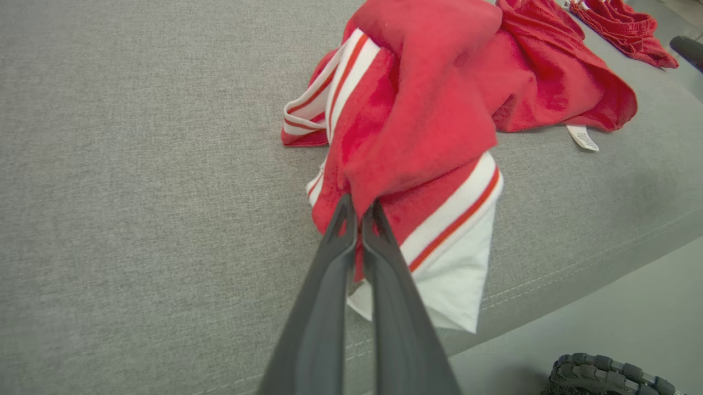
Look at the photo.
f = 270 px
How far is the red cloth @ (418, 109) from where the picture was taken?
around 3.8 in

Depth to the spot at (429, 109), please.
around 3.9 in

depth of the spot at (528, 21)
around 10.7 in

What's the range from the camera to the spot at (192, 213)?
around 5.8 in

